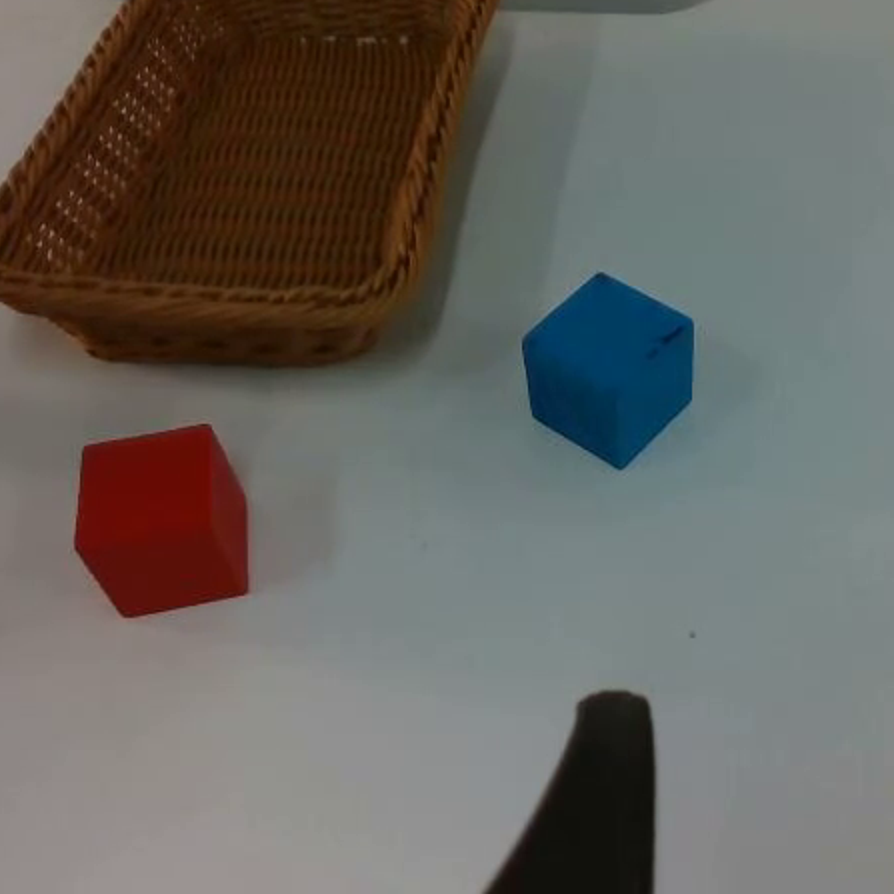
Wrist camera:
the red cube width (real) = 6.8 cm
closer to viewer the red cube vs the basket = The red cube
